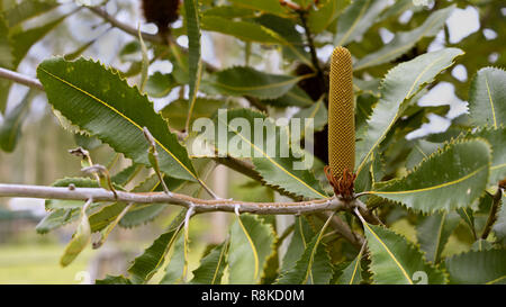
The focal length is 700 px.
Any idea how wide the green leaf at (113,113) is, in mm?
48 mm
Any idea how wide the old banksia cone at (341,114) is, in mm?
21 mm
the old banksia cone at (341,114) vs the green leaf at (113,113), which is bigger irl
the green leaf
